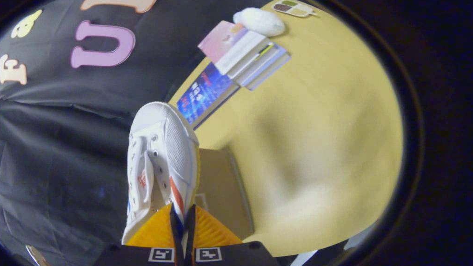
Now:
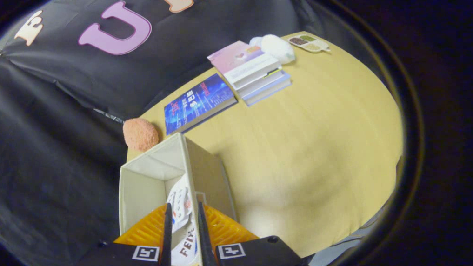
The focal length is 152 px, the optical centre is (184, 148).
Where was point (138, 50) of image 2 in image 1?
[133, 55]
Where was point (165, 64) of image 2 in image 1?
[164, 60]
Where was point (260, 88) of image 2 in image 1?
[256, 70]
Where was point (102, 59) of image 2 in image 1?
[103, 73]
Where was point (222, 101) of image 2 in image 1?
[223, 90]
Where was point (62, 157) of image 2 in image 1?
[101, 167]
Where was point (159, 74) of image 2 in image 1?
[163, 71]
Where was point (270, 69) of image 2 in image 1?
[260, 47]
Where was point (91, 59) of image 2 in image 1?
[94, 76]
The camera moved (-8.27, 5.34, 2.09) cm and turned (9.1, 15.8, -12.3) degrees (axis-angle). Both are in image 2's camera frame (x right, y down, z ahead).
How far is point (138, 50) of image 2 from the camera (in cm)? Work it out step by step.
Match in image 1: (133, 55)
Lens distortion: too large to triangulate
Depth ≈ 52.9 cm
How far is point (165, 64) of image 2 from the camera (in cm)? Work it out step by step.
Match in image 1: (164, 60)
Lens distortion: too large to triangulate
Depth ≈ 62.0 cm
